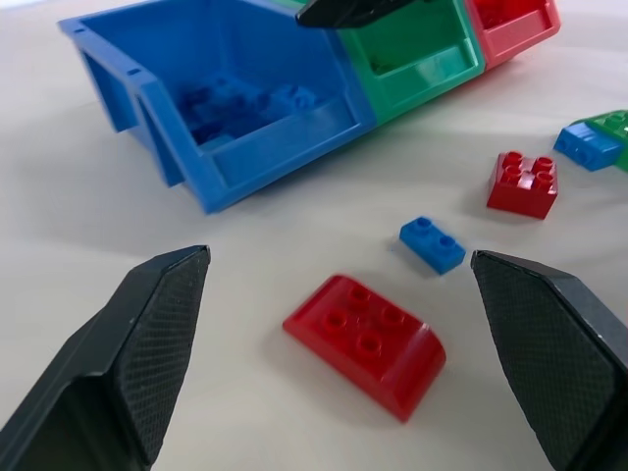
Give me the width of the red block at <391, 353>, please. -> About 3.4 centimetres, judging by the image.
